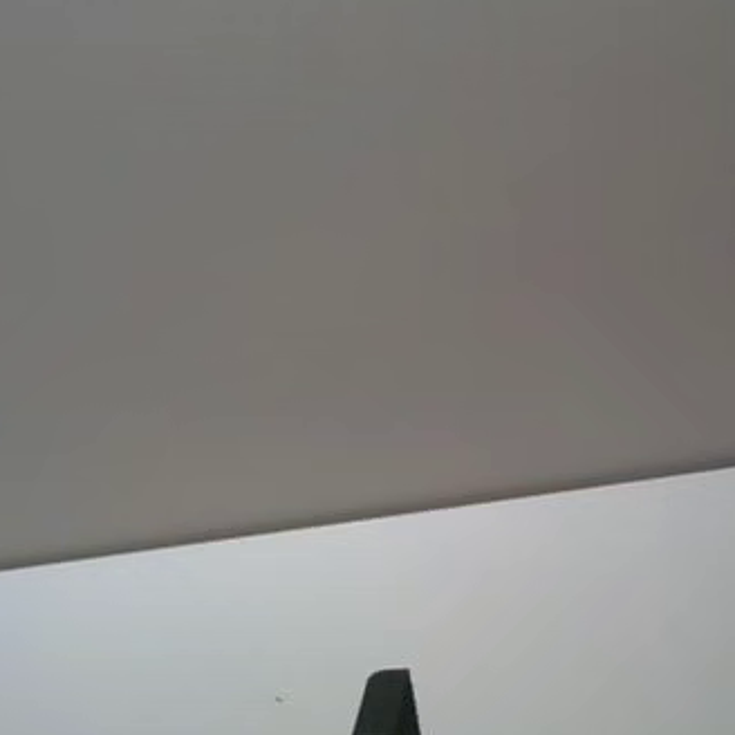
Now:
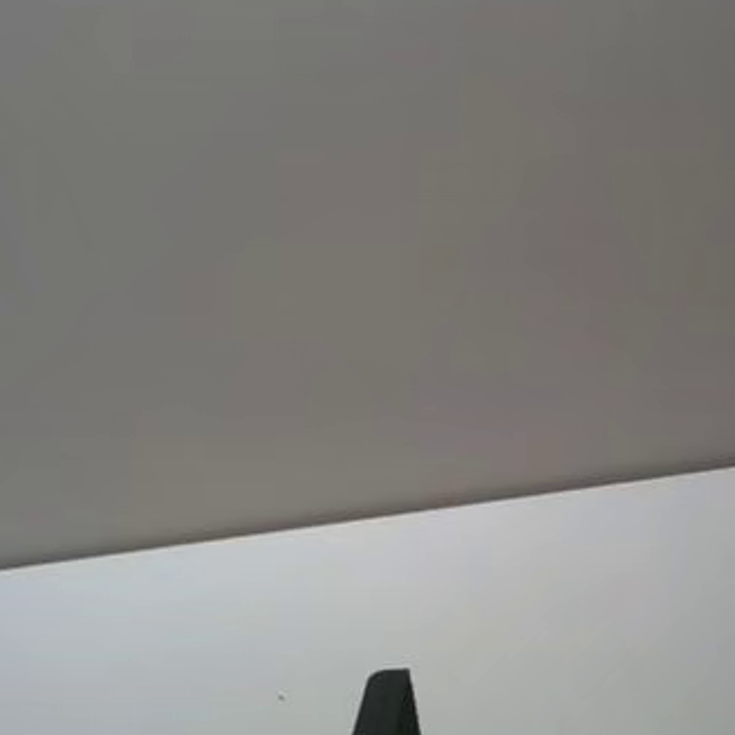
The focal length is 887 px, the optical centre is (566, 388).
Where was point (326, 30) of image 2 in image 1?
[325, 32]
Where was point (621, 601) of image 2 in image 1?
[621, 602]
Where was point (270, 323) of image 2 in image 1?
[269, 325]
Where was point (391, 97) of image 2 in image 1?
[390, 99]
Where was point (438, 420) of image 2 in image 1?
[437, 420]
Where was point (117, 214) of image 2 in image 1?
[117, 215]
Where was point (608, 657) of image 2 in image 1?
[608, 658]
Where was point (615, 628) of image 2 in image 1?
[614, 628]
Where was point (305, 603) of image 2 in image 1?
[306, 604]
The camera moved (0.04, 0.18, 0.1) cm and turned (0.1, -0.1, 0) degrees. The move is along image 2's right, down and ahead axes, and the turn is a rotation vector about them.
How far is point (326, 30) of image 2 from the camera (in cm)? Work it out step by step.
In image 1: (325, 32)
Lens distortion: small
With the camera's turn undone = (325, 32) rotated by (-0.1, 0.1, 0) degrees = (327, 34)
Shift in y = 34 - 30 = 4 px, too small to triangulate
Estimated depth ≈ 42.7 cm
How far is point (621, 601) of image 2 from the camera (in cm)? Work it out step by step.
In image 1: (621, 602)
Lens distortion: small
With the camera's turn undone = (621, 602) rotated by (-0.1, 0.1, 0) degrees = (623, 604)
Shift in y = 604 - 601 = 3 px, too small to triangulate
Estimated depth ≈ 48.3 cm
